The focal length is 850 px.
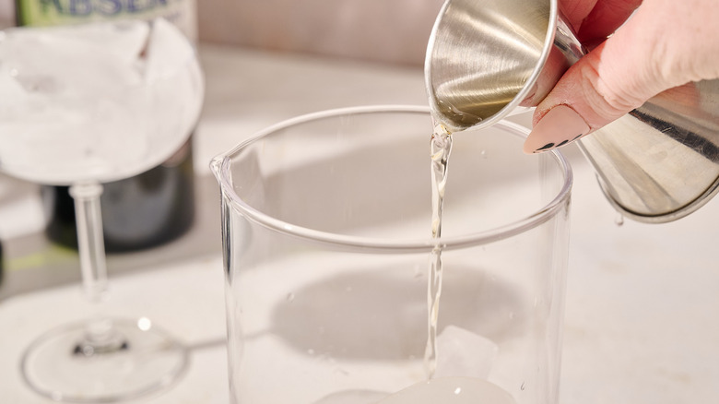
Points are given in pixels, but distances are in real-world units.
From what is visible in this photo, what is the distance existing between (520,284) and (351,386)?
0.07 meters

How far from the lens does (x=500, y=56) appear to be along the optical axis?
0.38 m

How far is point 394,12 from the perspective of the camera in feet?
3.34

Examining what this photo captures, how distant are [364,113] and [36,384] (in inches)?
11.8

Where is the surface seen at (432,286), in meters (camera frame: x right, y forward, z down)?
(0.03, 0.30, 0.03)

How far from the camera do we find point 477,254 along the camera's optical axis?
28cm

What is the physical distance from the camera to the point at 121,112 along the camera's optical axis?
20.4 inches

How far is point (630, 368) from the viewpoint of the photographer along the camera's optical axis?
1.79 ft

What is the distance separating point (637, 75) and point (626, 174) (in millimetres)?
83

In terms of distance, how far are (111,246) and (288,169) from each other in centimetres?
35

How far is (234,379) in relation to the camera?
0.34 m

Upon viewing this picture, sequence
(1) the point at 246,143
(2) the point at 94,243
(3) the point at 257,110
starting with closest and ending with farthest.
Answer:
(1) the point at 246,143 → (2) the point at 94,243 → (3) the point at 257,110

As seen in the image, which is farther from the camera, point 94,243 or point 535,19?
point 94,243

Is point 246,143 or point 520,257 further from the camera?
point 246,143

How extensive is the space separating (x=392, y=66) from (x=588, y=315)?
21.0 inches

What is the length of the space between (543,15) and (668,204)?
114 mm

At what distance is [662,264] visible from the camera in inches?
25.8

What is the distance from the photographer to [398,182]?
41cm

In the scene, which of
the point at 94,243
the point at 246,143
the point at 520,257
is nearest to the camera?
the point at 520,257

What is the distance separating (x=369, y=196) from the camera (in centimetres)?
39

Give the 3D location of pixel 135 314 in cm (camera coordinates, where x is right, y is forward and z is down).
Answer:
(-16, 61, 8)

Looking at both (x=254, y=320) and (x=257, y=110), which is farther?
(x=257, y=110)

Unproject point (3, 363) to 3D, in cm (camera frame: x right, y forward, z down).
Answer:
(-23, 55, 10)
